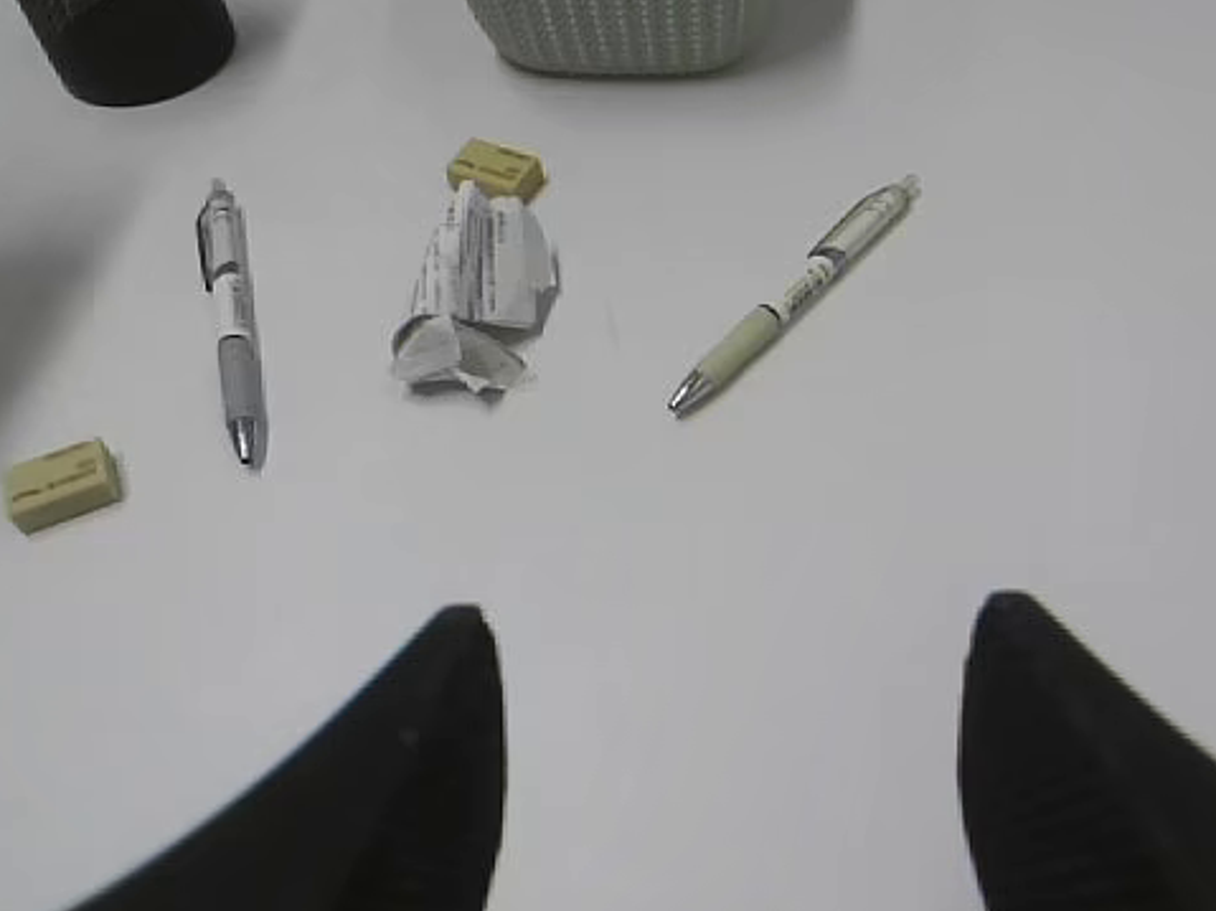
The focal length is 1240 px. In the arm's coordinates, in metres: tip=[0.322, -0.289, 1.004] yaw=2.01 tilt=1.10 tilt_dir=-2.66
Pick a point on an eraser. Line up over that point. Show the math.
Eraser: pixel (64, 483)
Spot straight below the gripper: below the picture
Offset right in the picture ≈ -0.228 m
Offset up in the picture ≈ 0.190 m
Picture right, in the arm's axes = (cos(yaw), sin(yaw)) = (cos(2.01), sin(2.01)) = (-0.425, 0.905)
Picture up, in the arm's axes = (-sin(yaw), cos(yaw)) = (-0.905, -0.425)
Move = offset right × picture right + offset up × picture up = -0.228 × (-0.425, 0.905) + 0.190 × (-0.905, -0.425) = (-0.075, -0.287) m
New position = tip + move = (0.322, -0.289) + (-0.075, -0.287) = (0.247, -0.576) m
Distance to move = √((-0.075)² + (-0.287)²) = 0.297 m
Lined up already (within 0.02 m)? 0.297 ≥ 0.02, so no
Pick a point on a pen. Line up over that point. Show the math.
Pen: pixel (882, 209)
Spot straight below the gripper: below the picture
Offset right in the picture ≈ 0.047 m
Offset up in the picture ≈ 0.310 m
Picture right, in the arm's axes = (cos(yaw), sin(yaw)) = (cos(2.01), sin(2.01)) = (-0.425, 0.905)
Picture up, in the arm's axes = (-sin(yaw), cos(yaw)) = (-0.905, -0.425)
Move = offset right × picture right + offset up × picture up = 0.047 × (-0.425, 0.905) + 0.310 × (-0.905, -0.425) = (-0.301, -0.089) m
New position = tip + move = (0.322, -0.289) + (-0.301, -0.089) = (0.021, -0.378) m
Distance to move = √((-0.301)² + (-0.089)²) = 0.314 m
Lined up already (within 0.02 m)? 0.314 ≥ 0.02, so no
